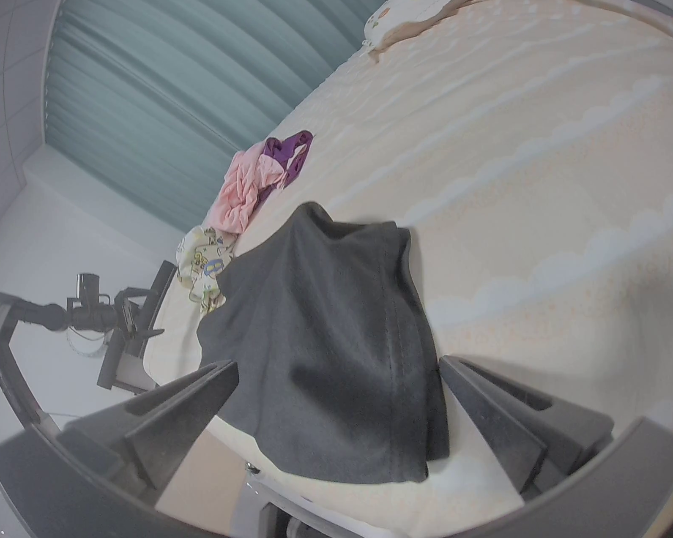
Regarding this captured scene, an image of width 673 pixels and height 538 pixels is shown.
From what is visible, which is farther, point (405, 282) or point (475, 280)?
point (405, 282)

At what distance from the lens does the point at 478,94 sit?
14.7 cm

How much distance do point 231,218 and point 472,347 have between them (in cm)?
47.8

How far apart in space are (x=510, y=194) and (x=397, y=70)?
0.375m

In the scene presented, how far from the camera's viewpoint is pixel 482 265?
0.333ft

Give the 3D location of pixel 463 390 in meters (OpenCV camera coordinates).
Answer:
(0.048, 0.046, 0.071)

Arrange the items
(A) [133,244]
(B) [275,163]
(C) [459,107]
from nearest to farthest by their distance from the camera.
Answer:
(C) [459,107], (B) [275,163], (A) [133,244]

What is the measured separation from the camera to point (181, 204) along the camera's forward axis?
2092 millimetres

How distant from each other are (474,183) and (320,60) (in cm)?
156.9

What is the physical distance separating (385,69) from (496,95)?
1.118 ft

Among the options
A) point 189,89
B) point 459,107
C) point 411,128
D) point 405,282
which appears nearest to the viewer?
point 405,282

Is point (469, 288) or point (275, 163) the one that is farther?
point (275, 163)

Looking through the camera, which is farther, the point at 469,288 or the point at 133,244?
the point at 133,244

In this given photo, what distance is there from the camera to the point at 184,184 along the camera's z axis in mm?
1859

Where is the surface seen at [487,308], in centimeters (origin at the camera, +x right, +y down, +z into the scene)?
(7.2, 2.0, 9.2)

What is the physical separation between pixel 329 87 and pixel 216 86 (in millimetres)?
1153

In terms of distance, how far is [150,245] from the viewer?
7.031 ft

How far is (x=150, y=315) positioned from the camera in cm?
199.1

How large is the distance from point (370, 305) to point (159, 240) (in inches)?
121.88

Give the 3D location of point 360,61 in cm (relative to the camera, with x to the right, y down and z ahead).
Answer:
(8.8, -70.8, 56.2)

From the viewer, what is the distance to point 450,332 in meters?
0.100

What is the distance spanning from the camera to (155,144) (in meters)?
1.442

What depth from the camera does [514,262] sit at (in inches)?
3.53
